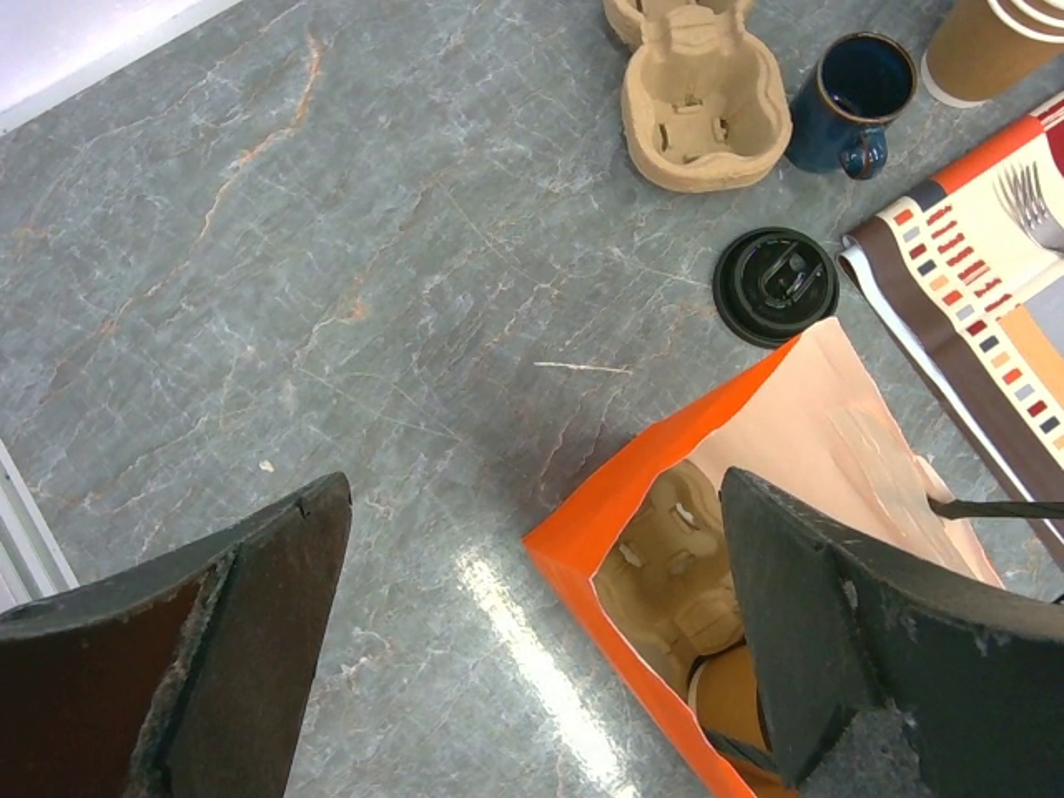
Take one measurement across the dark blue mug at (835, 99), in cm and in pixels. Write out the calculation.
True span ≈ 5.9 cm
Endpoints: (803, 86), (890, 122)
Apparent span = √((890 − 803)² + (122 − 86)²) = 94 px
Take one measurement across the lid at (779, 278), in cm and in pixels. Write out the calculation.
True span ≈ 8.6 cm
Endpoints: (720, 315), (824, 252)
Apparent span = √((824 − 720)² + (315 − 252)²) = 122 px
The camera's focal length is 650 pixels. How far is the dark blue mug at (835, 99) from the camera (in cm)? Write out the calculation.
Depth = focal length × true span ÷ apparent span = 650 × 5.9 ÷ 94 = 40.8 cm
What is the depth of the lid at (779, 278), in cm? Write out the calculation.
Depth = focal length × true span ÷ apparent span = 650 × 8.6 ÷ 122 = 45.8 cm
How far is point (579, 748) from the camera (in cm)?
42.8
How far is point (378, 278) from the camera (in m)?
0.474
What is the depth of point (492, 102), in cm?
49.3
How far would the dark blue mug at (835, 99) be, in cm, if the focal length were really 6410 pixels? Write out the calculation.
Depth = focal length × true span ÷ apparent span = 6410 × 5.9 ÷ 94 = 402.3 cm
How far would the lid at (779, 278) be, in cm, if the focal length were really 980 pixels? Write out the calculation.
Depth = focal length × true span ÷ apparent span = 980 × 8.6 ÷ 122 = 69.1 cm
